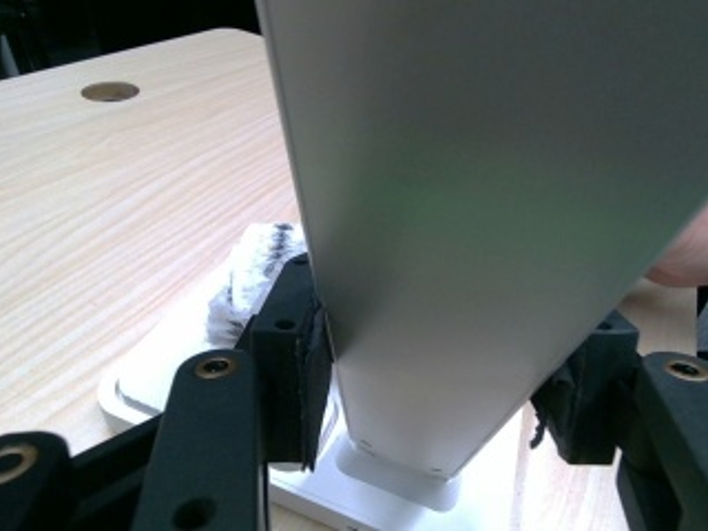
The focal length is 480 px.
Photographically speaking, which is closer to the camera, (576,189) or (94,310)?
(576,189)

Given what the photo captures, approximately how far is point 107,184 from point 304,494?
0.869 feet

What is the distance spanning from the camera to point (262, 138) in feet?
1.37

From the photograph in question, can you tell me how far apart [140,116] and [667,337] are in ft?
1.43

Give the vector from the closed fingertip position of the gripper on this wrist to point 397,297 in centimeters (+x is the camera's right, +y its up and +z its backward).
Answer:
(-1.0, 0.1, 3.7)

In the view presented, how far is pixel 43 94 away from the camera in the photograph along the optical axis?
0.44 meters

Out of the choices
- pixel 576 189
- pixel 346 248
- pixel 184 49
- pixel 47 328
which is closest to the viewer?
pixel 576 189

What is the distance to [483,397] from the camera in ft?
0.30

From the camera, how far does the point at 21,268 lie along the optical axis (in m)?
0.27

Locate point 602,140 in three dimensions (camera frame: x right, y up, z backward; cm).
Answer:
(2.3, 1.1, -4.2)

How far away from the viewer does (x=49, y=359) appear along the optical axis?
0.23 metres

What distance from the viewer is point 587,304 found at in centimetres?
6.1

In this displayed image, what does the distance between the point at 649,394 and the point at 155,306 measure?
9.48 inches

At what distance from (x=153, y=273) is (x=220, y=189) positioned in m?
0.10

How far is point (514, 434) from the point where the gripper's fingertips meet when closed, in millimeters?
127

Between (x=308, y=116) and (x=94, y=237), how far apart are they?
0.937 feet

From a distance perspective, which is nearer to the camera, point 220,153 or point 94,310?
point 94,310

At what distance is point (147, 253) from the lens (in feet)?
0.95

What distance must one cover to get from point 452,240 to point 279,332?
0.03 meters

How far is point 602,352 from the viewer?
76mm

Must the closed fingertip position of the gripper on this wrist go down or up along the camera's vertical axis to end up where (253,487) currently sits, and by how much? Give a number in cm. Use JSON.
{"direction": "down", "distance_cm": 1.8}

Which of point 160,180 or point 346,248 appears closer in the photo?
point 346,248

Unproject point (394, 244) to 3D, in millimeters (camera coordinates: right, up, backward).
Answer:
(6, 3, -65)

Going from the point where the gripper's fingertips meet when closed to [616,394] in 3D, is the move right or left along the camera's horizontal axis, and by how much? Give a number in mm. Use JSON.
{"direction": "right", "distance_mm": 26}

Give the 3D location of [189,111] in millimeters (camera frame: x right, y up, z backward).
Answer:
(-149, 140, -442)

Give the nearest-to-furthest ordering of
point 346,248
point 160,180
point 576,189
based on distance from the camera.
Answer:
point 576,189, point 346,248, point 160,180

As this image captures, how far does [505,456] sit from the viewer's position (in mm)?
196
